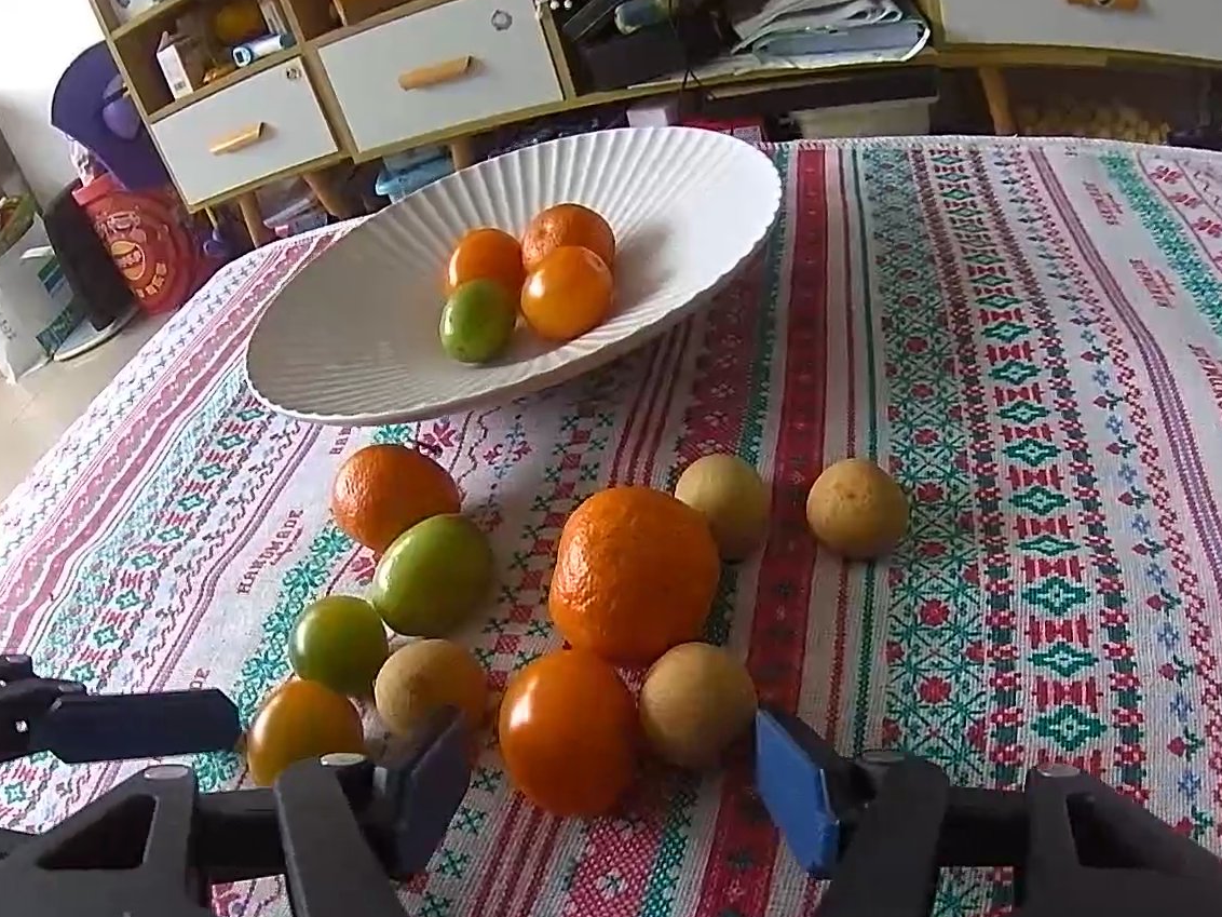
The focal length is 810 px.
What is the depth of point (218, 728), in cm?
18.9
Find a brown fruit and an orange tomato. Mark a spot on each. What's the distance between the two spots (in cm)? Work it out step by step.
Brown fruit: at (696, 703), depth ≈ 15.8 cm
Orange tomato: at (569, 731), depth ≈ 15.7 cm
Offset across the image ≈ 2.6 cm
Depth offset = 15.8 − 15.7 = 0.1 cm
Total distance = √(offset across the image² + depth offset²) = √(2.6² + 0.1²) = 2.6 cm
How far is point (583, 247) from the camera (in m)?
0.269
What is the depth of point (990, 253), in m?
0.271
